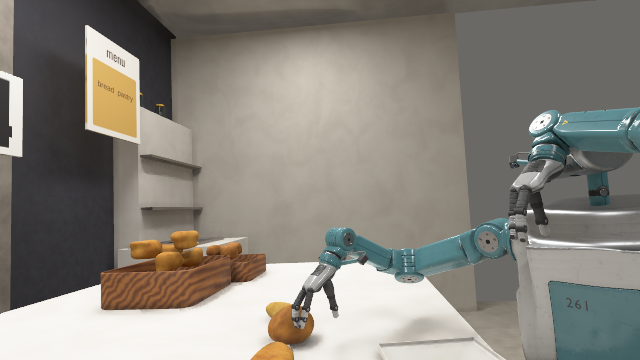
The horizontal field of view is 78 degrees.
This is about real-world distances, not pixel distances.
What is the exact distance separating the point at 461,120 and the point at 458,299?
205.9cm

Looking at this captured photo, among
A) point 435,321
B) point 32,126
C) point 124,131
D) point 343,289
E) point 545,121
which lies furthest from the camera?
point 124,131

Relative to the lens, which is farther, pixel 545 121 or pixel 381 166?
pixel 381 166

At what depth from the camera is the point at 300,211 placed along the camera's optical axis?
15.490 feet

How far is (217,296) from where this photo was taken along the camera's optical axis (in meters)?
1.661

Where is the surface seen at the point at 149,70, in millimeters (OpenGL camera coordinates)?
(-1945, 1249, -4484)

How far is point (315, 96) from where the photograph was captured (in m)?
4.802

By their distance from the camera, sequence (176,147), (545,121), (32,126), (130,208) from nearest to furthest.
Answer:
(545,121) → (32,126) → (130,208) → (176,147)

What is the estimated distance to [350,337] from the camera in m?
1.052

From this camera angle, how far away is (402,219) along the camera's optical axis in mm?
4590

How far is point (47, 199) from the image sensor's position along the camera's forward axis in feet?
9.585

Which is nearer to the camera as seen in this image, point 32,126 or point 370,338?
point 370,338

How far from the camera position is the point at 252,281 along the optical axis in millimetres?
1984

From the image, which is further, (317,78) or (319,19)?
(319,19)

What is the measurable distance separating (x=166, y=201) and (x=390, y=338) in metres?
3.663

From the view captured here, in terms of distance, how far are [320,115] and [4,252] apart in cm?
333.4

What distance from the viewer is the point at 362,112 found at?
15.510 feet

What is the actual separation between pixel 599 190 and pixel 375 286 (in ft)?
3.411

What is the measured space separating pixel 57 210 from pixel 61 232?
0.175 meters

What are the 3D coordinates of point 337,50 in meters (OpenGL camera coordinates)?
(0.214, 1.586, -4.813)

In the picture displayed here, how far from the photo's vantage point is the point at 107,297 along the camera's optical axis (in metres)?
1.501

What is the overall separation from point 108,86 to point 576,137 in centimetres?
337.2

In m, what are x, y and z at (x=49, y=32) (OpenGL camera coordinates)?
(-2.085, 1.137, -3.030)
